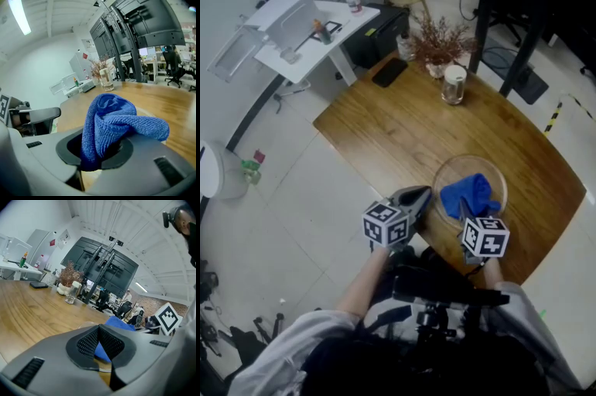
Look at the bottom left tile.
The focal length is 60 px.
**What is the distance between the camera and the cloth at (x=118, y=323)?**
approximately 17.9 centimeters

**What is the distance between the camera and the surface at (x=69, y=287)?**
approximately 42.8 centimeters

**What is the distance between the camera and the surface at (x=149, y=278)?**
approximately 244.7 centimeters

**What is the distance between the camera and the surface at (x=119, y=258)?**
approximately 79.3 centimeters

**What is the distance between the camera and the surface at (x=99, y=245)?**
approximately 78.1 centimeters

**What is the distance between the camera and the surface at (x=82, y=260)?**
approximately 80.4 centimeters

